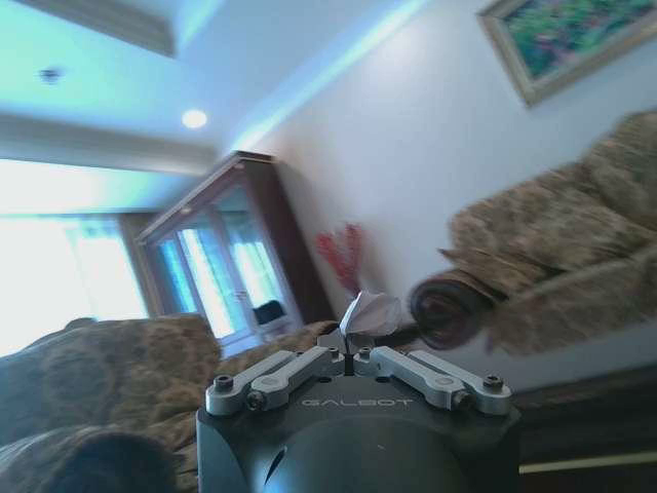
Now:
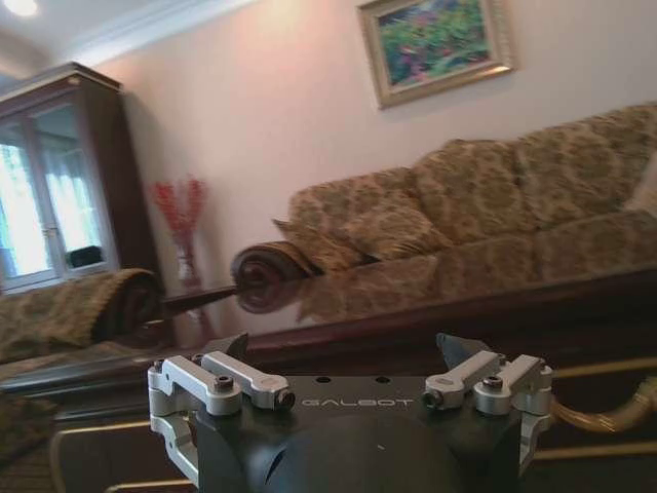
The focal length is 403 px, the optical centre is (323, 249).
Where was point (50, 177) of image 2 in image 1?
[233, 249]
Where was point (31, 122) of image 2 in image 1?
[213, 207]
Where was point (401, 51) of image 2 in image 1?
[538, 40]
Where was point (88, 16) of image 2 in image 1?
[240, 110]
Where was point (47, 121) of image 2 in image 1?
[224, 204]
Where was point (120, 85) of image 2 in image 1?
[272, 158]
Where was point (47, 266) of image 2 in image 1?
[243, 325]
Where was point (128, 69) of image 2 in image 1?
[277, 141]
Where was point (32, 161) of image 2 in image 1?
[218, 239]
